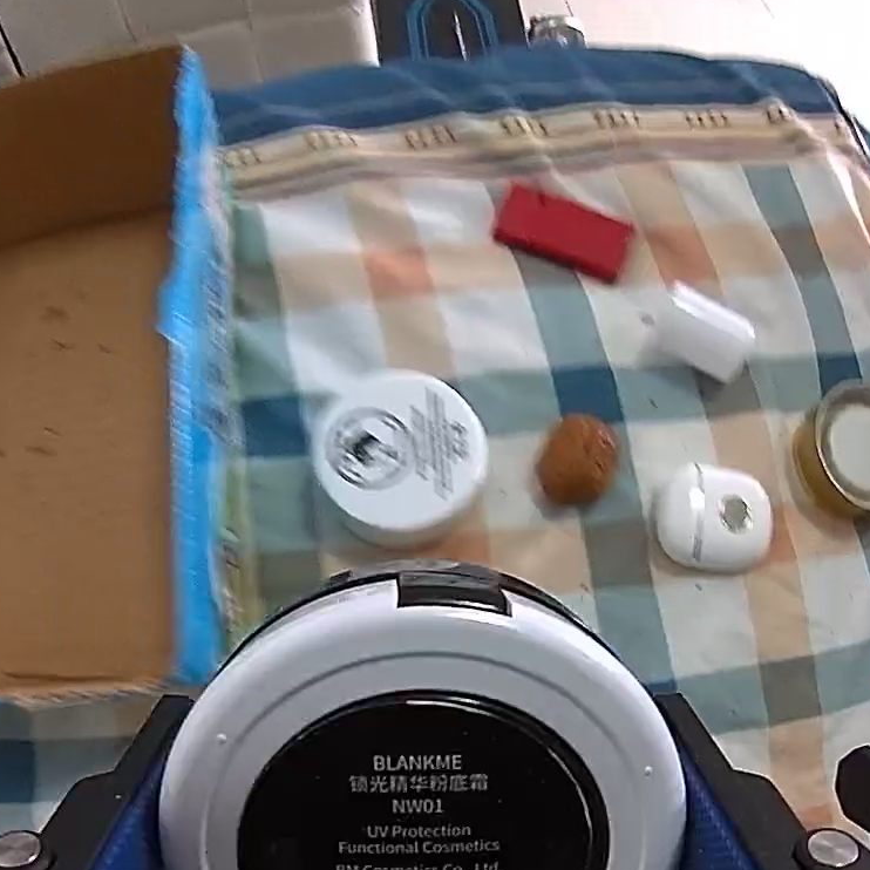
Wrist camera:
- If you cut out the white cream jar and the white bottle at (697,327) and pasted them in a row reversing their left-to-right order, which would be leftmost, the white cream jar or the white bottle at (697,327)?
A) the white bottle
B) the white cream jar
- A
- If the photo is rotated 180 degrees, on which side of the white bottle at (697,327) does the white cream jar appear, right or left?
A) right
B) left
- A
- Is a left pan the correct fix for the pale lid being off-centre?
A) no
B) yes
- A
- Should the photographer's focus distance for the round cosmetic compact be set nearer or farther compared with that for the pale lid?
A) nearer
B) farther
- A
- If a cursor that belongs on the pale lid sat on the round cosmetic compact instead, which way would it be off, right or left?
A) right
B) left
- B
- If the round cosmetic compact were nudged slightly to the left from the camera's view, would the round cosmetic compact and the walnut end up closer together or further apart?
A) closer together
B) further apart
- B
